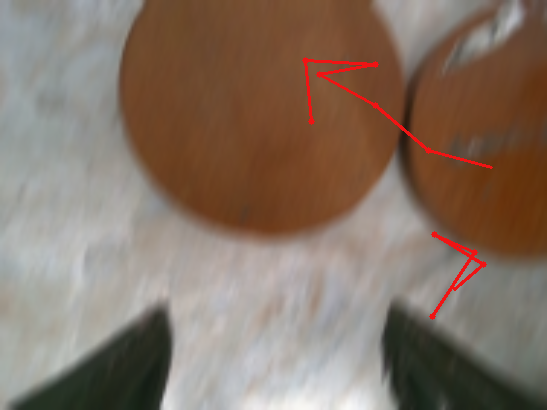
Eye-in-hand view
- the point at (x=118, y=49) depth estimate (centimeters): 13.1
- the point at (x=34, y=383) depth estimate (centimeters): 13.5
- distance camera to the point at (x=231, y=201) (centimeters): 12.8
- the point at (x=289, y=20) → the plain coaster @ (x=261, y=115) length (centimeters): 3.8
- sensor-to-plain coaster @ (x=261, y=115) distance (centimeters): 12.7
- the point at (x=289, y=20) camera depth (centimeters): 12.6
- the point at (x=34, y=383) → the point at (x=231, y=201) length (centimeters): 11.0
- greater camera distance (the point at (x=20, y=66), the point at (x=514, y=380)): point at (x=514, y=380)
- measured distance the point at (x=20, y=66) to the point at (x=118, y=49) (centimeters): 3.7
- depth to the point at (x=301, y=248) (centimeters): 14.3
